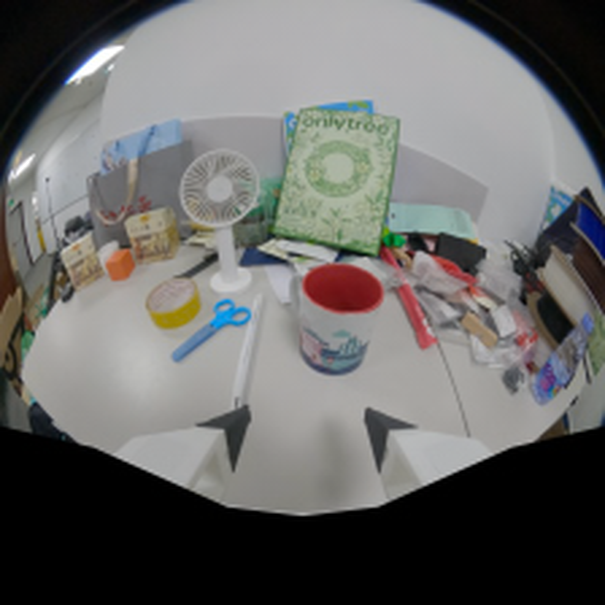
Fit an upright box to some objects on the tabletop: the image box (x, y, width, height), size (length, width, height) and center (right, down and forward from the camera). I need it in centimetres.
1. red and white mug: [292, 265, 92, 110]; [11.0, 8.4, 9.3]; [2.2, 1.6, 25.4] cm

